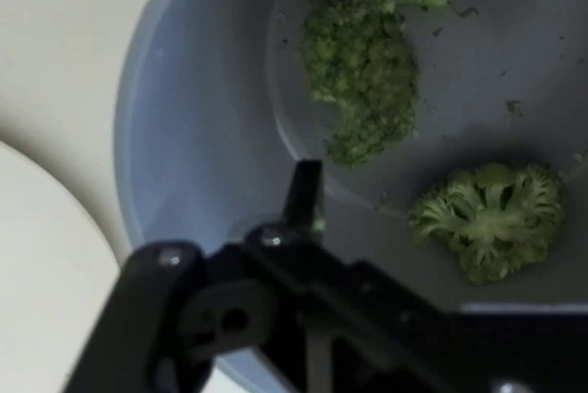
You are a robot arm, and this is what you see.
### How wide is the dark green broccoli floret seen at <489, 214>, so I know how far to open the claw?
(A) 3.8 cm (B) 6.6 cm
B

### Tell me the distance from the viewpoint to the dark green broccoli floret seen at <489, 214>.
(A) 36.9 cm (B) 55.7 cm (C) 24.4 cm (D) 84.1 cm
C

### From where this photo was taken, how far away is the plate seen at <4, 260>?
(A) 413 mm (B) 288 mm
B

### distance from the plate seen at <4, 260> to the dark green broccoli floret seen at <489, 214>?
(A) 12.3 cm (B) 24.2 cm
B

